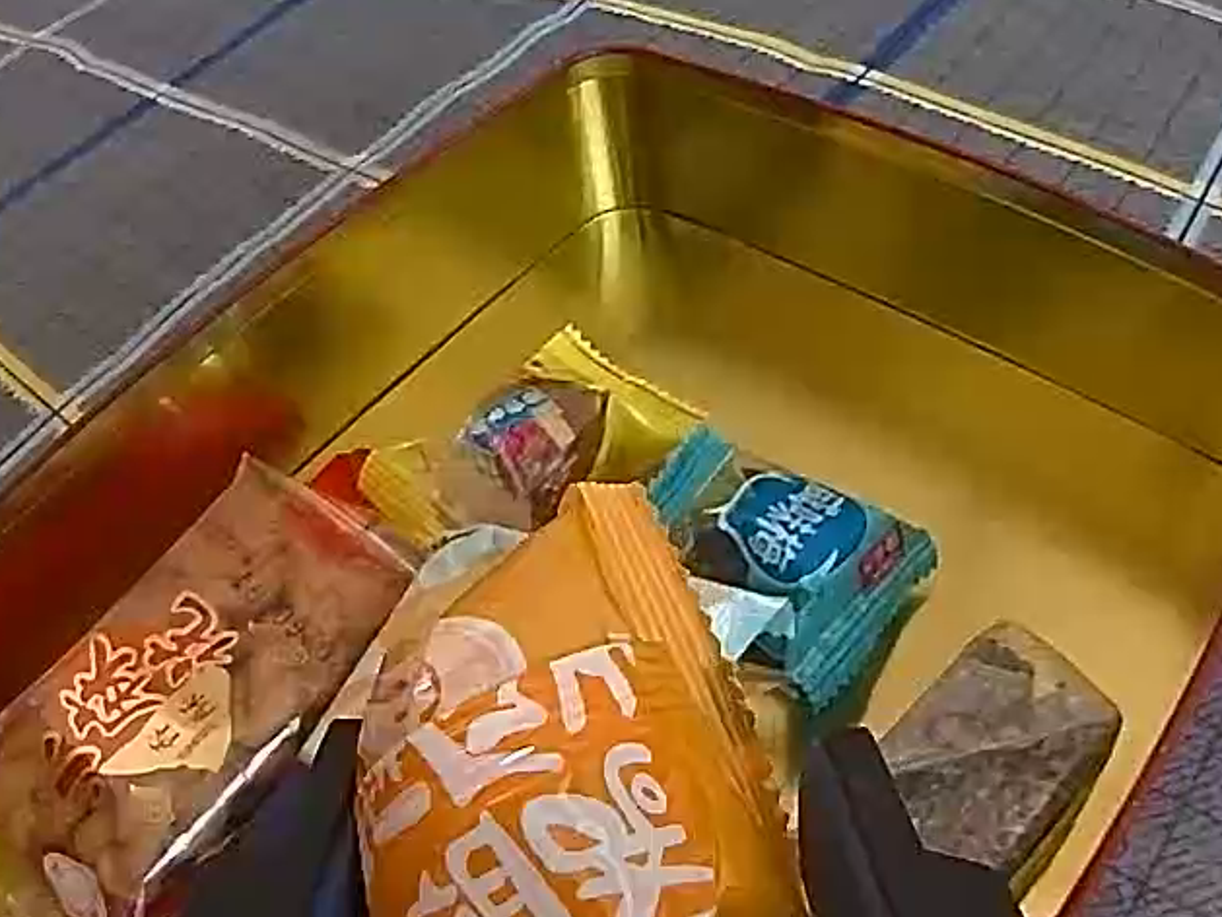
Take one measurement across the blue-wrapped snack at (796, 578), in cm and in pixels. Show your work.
True span ≈ 5.0 cm
Opposite edges: (650, 490), (891, 636)
Span in pixels = √((891 − 650)² + (636 − 490)²) = 282 px
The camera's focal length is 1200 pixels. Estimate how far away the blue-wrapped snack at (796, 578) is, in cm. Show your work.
Distance = focal length × true span / span in pixels = 1200 × 5.0 / 282 = 21.3 cm
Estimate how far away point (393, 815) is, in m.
0.10
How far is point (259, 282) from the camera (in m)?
0.22
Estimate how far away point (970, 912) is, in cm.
8.5
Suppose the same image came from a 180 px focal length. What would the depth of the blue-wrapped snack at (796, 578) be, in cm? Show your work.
Distance = focal length × true span / span in pixels = 180 × 5.0 / 282 = 3.2 cm
